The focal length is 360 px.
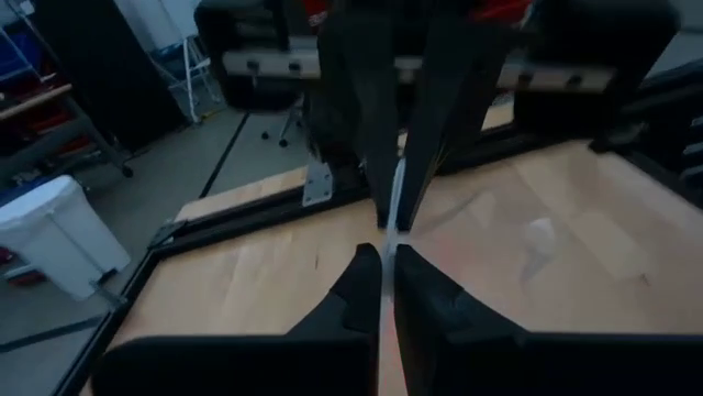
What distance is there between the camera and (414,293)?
7.7 centimetres

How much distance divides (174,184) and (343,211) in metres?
2.959

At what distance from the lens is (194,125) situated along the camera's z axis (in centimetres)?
442.3

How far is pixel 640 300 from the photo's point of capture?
30.4 cm

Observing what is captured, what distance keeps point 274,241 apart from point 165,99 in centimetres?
446.4

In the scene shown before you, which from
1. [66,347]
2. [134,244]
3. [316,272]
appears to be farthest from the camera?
[134,244]

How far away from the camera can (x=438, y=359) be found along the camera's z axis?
64mm

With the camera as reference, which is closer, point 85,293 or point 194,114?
point 85,293

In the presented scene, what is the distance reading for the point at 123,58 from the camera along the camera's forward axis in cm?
386.0

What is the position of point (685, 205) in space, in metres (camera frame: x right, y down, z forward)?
(0.346, 0.004, 0.367)

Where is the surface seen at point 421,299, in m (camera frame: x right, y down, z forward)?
(0.014, 0.020, 0.073)

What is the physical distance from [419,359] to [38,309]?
2.858 meters

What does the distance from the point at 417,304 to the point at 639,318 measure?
0.322m

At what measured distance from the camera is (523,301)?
0.337 meters

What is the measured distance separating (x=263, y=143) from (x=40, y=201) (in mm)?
1689

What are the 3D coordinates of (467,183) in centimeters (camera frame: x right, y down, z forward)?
(16.5, -2.6, 51.6)

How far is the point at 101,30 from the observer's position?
3704 mm

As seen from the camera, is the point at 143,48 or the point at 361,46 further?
the point at 143,48

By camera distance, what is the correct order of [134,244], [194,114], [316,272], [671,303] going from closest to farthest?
[671,303] < [316,272] < [134,244] < [194,114]

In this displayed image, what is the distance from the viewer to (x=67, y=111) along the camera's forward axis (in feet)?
11.052

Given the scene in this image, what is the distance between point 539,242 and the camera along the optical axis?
15.27 inches

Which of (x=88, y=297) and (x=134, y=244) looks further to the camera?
(x=134, y=244)

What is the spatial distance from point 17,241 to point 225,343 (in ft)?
8.056
